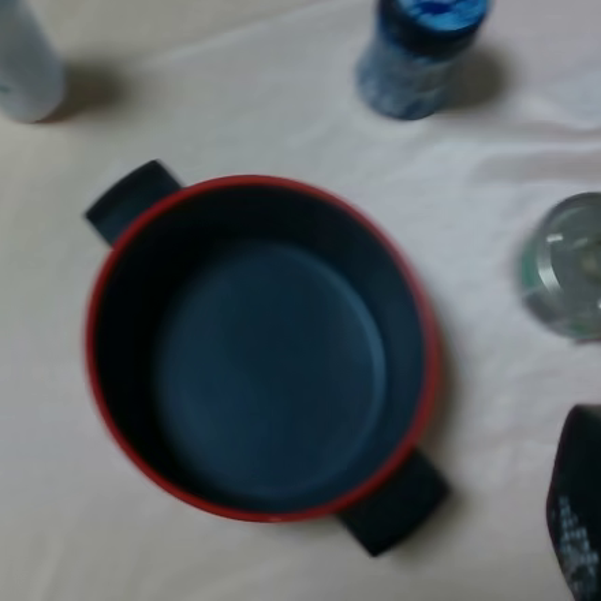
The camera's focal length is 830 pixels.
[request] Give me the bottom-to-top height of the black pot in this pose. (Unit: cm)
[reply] Its top is 7.0cm up.
